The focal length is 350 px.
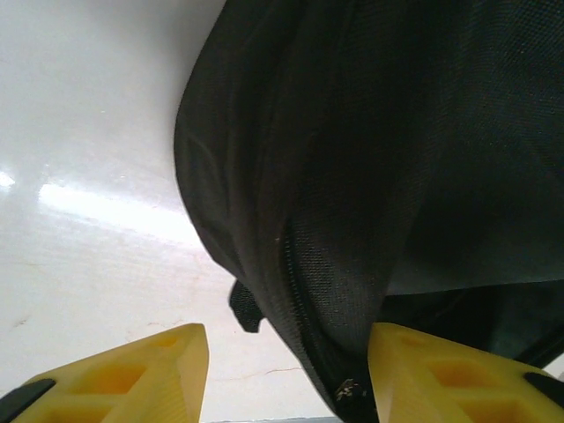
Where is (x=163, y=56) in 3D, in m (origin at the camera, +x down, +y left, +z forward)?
(-0.069, 0.054, 0.155)

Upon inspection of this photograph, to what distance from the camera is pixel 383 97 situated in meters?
0.071

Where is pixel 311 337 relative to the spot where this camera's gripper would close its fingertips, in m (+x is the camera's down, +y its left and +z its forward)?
(-0.007, -0.005, -0.018)

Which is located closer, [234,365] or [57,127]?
[57,127]

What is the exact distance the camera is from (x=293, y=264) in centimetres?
7.3

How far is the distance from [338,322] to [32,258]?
175 millimetres

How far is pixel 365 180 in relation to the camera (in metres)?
0.072

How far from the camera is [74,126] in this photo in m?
0.156

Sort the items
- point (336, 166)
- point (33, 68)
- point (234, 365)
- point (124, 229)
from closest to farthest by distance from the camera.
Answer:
point (336, 166) < point (33, 68) < point (124, 229) < point (234, 365)

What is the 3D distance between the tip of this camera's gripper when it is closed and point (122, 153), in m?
0.127

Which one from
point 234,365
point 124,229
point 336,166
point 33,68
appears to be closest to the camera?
point 336,166

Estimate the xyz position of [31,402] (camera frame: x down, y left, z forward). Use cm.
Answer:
(3.3, 4.3, 5.9)

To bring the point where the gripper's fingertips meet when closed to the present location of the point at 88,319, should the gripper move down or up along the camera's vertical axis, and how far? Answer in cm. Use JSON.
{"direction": "down", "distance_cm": 3.2}

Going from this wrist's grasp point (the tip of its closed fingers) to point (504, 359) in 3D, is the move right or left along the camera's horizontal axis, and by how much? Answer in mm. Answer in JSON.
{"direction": "right", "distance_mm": 43}

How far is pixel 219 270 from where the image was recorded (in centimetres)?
22.5

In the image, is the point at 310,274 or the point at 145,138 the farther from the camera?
the point at 145,138

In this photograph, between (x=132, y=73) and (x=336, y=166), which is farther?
(x=132, y=73)

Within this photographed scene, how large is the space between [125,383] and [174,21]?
5.62 inches

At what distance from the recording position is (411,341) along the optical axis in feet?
0.255

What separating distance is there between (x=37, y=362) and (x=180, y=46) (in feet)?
0.668

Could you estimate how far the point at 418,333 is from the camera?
8.2 cm

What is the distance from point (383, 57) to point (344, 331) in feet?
0.193

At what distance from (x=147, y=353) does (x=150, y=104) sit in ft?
0.409

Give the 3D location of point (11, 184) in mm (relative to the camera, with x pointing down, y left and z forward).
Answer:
(-11, 125, 158)

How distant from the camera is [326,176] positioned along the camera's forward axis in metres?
0.073

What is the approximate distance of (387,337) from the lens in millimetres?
80
